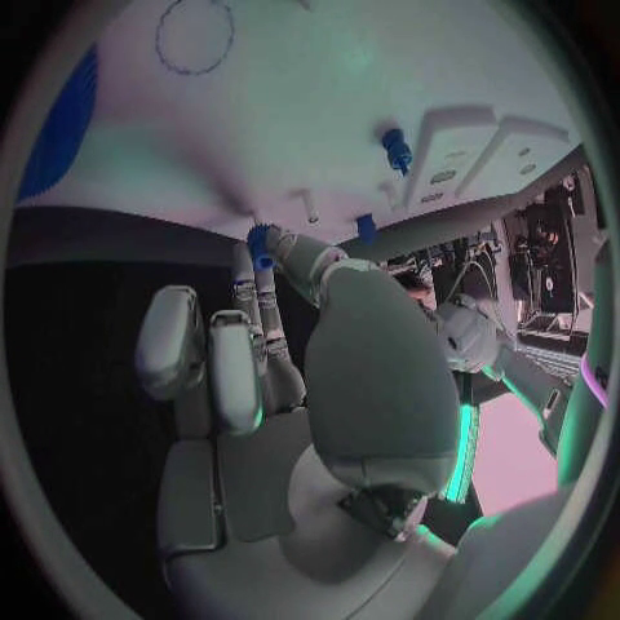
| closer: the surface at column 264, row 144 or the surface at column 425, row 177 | The surface at column 264, row 144. |
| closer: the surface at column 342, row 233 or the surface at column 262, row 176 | The surface at column 262, row 176. |
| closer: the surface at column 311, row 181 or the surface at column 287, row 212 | The surface at column 311, row 181. |
